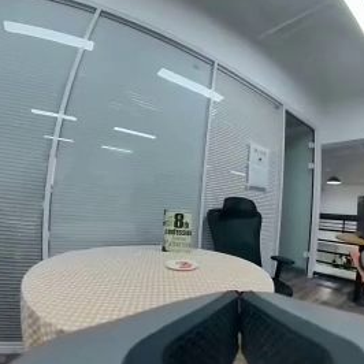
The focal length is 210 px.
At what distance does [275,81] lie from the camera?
2.26m

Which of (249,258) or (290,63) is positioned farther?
(290,63)

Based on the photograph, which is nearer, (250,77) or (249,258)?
(249,258)

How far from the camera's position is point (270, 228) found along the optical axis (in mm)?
2103

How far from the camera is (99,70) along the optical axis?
134.1 centimetres

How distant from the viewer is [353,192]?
3.16 m

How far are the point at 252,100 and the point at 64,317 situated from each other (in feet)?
7.47

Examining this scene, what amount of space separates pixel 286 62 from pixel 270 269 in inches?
108.39

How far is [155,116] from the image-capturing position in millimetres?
1531

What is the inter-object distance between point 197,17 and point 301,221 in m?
2.90

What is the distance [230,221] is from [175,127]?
877 mm

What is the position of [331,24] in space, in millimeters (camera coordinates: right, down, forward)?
(1676, -1982, 1735)

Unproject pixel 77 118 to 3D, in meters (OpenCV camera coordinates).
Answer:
(-0.670, -0.399, 1.277)

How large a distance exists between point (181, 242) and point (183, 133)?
0.87 m

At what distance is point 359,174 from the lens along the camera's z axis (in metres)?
3.12

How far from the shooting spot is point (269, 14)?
189.7 cm

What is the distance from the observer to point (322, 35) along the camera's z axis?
1.95m

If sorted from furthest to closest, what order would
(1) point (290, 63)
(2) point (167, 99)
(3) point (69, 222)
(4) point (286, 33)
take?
(1) point (290, 63) → (4) point (286, 33) → (2) point (167, 99) → (3) point (69, 222)

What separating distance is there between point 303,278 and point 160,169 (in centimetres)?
256.5

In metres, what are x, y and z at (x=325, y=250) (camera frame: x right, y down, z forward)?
(2.195, 1.093, 2.616)

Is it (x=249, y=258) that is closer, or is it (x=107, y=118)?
(x=107, y=118)

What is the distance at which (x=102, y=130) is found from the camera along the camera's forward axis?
1.35m

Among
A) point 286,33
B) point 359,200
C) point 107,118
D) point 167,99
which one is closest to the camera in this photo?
point 107,118
